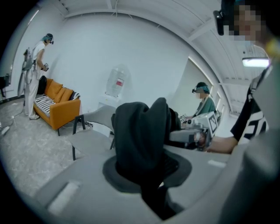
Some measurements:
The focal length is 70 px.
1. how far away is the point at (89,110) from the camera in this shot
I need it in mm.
1171 mm
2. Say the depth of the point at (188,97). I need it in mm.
1458 mm
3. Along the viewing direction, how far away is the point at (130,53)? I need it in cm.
98.8 cm
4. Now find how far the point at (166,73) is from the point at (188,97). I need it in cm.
85.3 cm
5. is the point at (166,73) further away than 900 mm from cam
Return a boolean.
true
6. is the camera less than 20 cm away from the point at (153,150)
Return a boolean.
true
